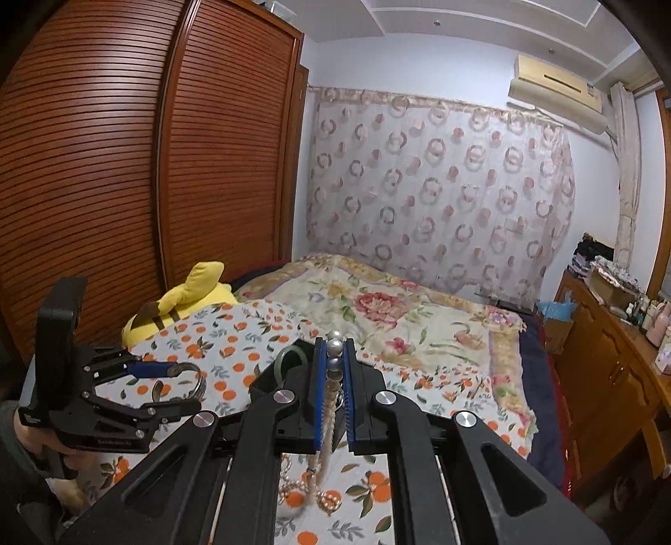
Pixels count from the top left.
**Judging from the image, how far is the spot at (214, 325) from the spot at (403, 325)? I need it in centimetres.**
Approximately 81.0 centimetres.

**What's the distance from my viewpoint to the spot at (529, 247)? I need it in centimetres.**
Approximately 158.0 centimetres.

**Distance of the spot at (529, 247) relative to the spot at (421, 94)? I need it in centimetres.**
Approximately 149.4 centimetres.

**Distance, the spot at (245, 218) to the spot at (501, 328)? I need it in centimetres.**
Approximately 137.1 centimetres.

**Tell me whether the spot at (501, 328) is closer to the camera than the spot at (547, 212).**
Yep.

